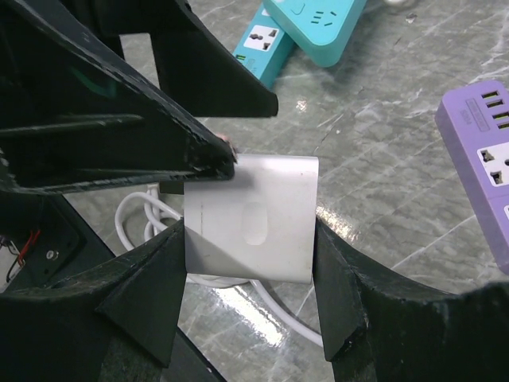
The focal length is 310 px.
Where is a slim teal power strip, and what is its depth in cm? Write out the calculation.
Pixel: (264, 48)
Edge pixels: (243, 34), (287, 59)
Apparent span = √((287 − 243)² + (59 − 34)²) = 51 px
True span ≈ 5.9 cm
Distance = focal length × true span ÷ apparent span = 310 × 5.9 ÷ 51 = 35.9 cm
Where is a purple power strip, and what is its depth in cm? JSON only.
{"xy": [472, 114], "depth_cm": 26.1}
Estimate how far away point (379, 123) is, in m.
0.316
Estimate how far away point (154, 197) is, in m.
0.329
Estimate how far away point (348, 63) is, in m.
0.353
